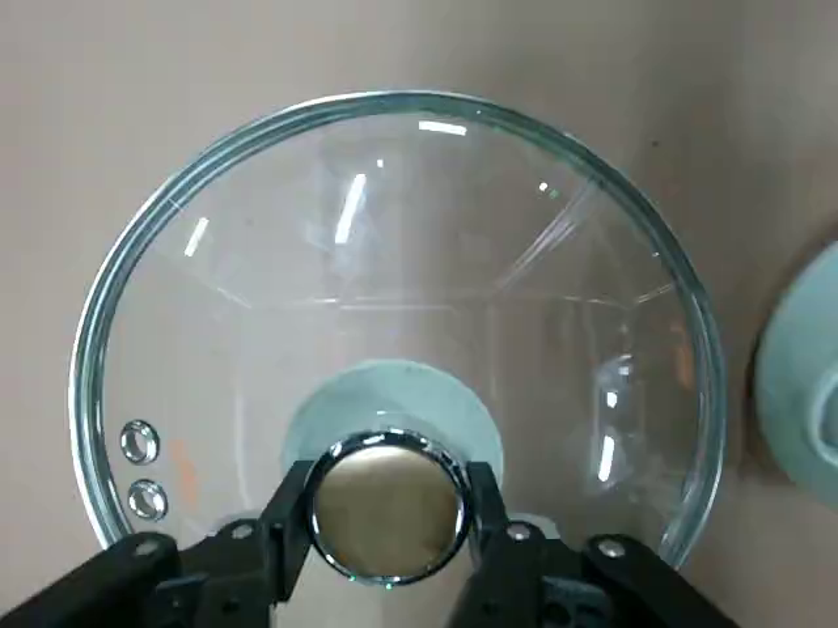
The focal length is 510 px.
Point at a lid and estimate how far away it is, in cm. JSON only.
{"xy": [420, 267], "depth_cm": 32.3}
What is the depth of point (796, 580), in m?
0.442
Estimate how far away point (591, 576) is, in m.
0.099
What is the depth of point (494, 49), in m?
0.350
